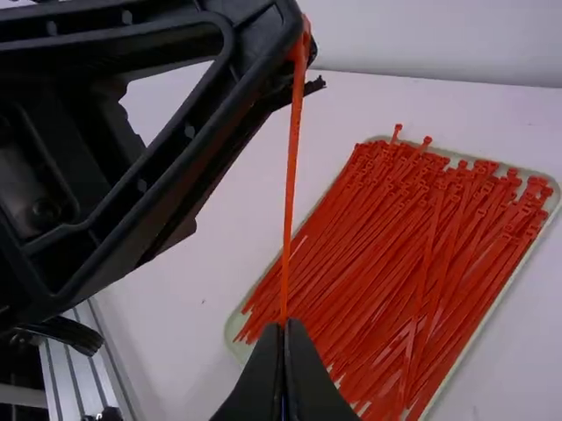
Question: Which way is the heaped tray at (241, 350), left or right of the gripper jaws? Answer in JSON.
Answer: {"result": "left"}

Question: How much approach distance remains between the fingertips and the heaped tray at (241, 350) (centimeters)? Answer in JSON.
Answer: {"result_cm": 26.0}

